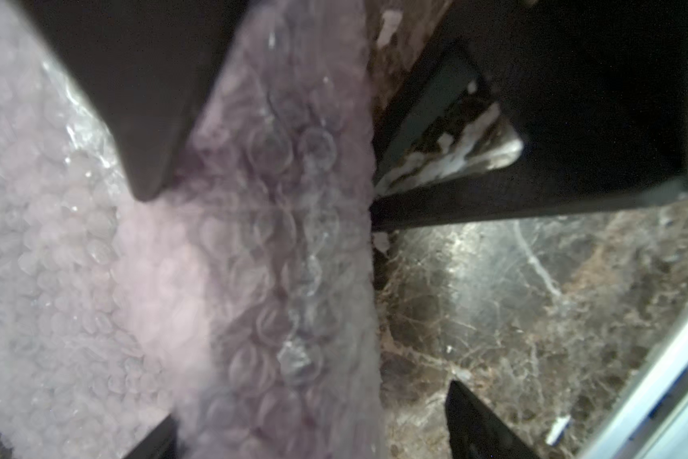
Question: Please report the distance between the lens and the bubble wrap seen at (78, 395). In centimetres, please. A rough figure will do. Just the number.
Answer: 15

Question: What planar nudge makes the fingers point straight at the bubble wrap seen at (78, 395)? In centimetres, please. A rough figure will do.
Answer: left: 14, down: 5

